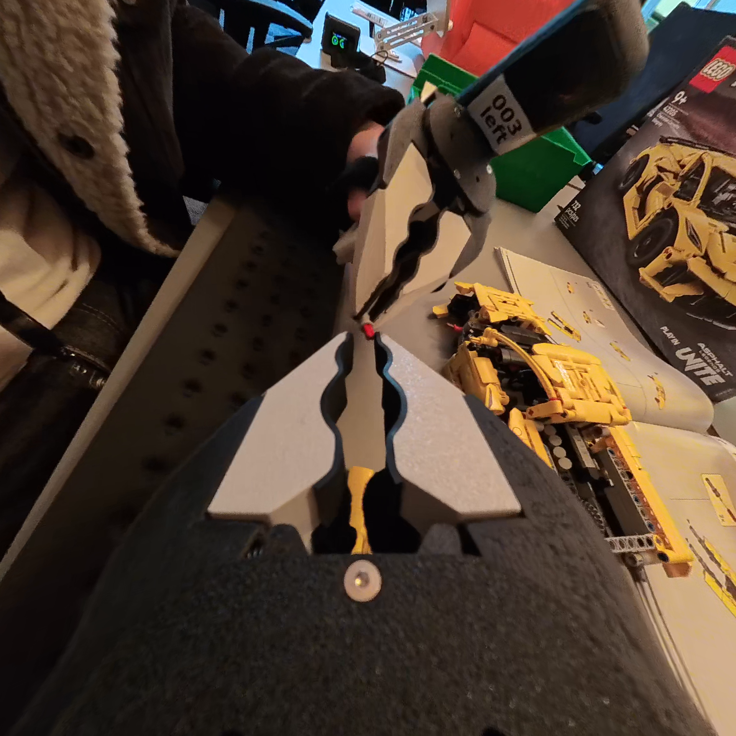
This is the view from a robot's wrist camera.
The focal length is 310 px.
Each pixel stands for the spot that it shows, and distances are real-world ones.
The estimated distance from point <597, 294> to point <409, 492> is 20.9 inches.
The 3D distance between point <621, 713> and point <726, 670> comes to 12.2 inches.
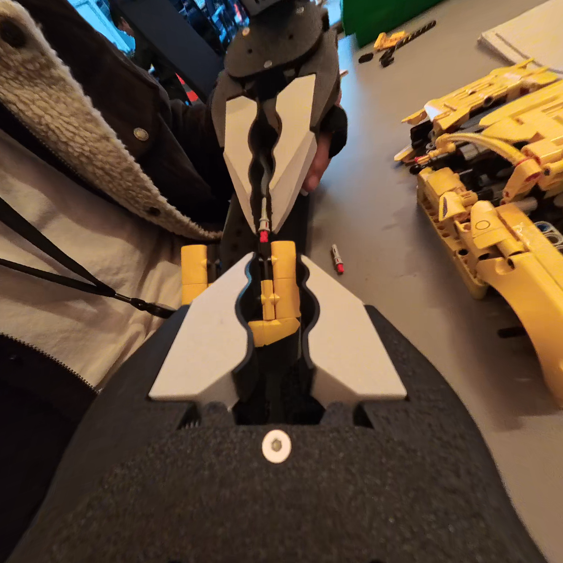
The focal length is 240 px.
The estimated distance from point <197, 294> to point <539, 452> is 7.3 inches.
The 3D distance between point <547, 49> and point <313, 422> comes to 15.5 inches.
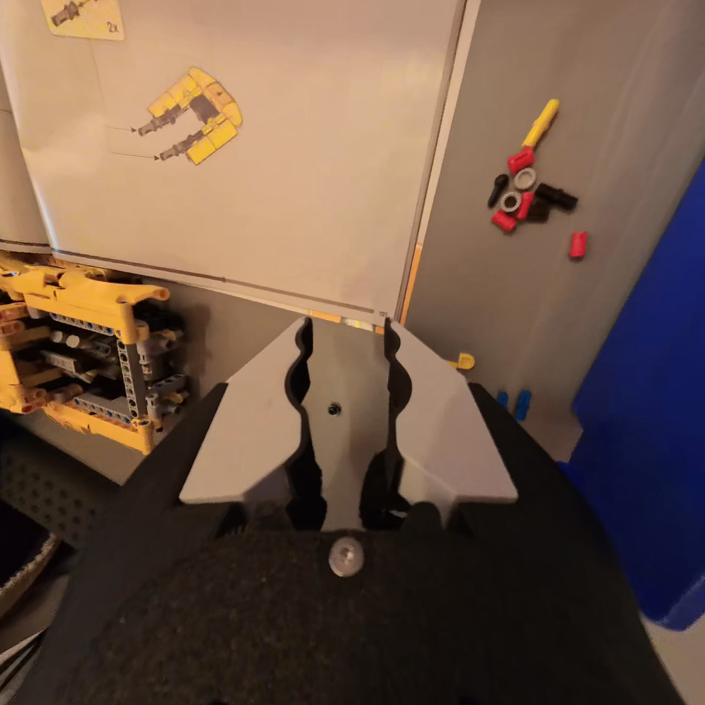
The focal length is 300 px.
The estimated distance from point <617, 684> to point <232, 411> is 3.3 inches.
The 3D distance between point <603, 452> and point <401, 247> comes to 4.7 inches.
